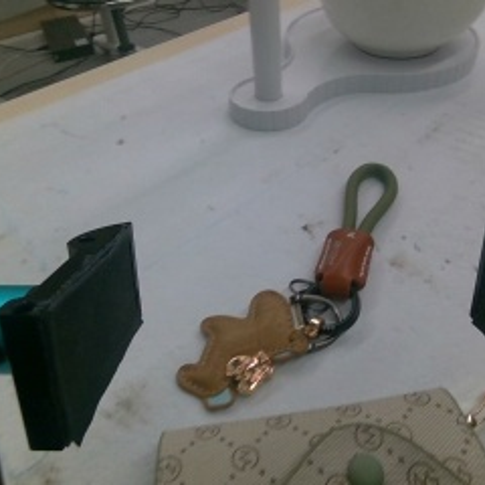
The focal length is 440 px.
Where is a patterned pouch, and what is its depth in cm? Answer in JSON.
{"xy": [334, 449], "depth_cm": 12.9}
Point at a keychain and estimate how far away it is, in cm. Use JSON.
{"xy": [300, 304], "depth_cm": 20.1}
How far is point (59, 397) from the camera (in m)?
0.07
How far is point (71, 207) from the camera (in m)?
0.26
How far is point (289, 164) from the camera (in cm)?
28.3
